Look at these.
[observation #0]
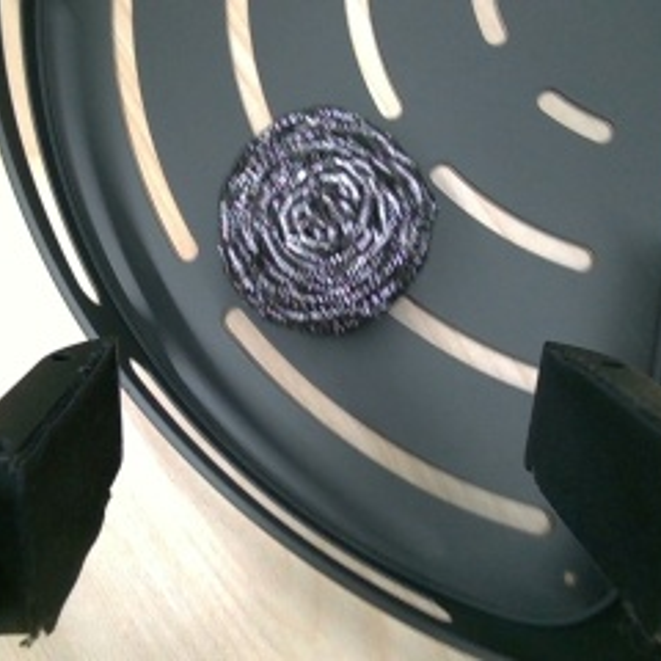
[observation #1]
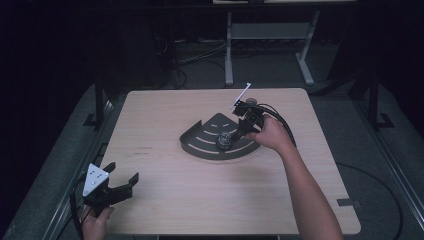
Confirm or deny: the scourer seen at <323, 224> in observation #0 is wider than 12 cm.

No

